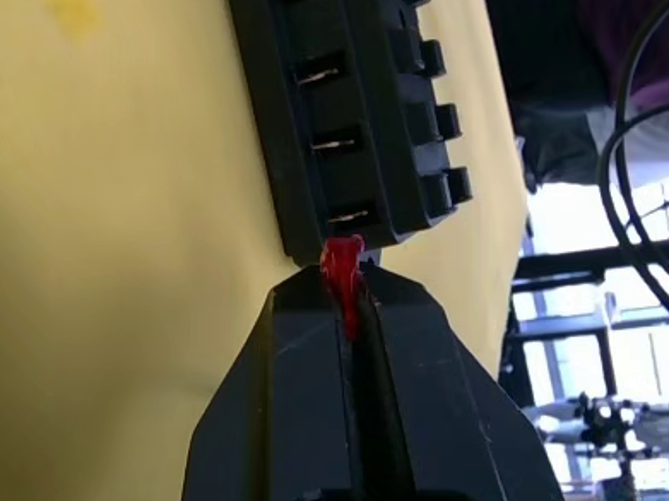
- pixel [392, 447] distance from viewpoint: 6.5 centimetres
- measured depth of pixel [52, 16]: 8.9 centimetres
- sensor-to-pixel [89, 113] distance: 9.4 centimetres
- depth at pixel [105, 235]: 9.2 centimetres
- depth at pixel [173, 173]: 11.1 centimetres
